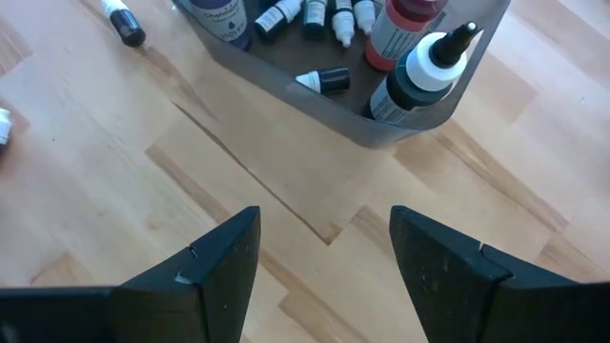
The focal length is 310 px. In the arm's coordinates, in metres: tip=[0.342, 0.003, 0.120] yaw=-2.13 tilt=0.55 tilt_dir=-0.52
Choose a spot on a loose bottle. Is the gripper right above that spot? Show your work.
Loose bottle: at (125, 23)
Where the gripper would land: (320, 227)
Gap right in the image ≈ -0.158 m
Gap up in the image ≈ 0.160 m
Image right, in the arm's axes = (cos(yaw), sin(yaw)) = (cos(-2.13), sin(-2.13)) = (-0.531, -0.848)
Image up, in the arm's axes = (-sin(yaw), cos(yaw)) = (0.848, -0.531)
Move = gap right × image right + gap up × image up = -0.158 × (-0.531, -0.848) + 0.160 × (0.848, -0.531) = (0.220, 0.049) m
Target = tip + move = (0.342, 0.003) + (0.220, 0.049) = (0.562, 0.052) m
Length of the move = √(0.220² + 0.049²) = 0.225 m
Lined up (within 0.02 m)? 0.225 ≥ 0.02, so no
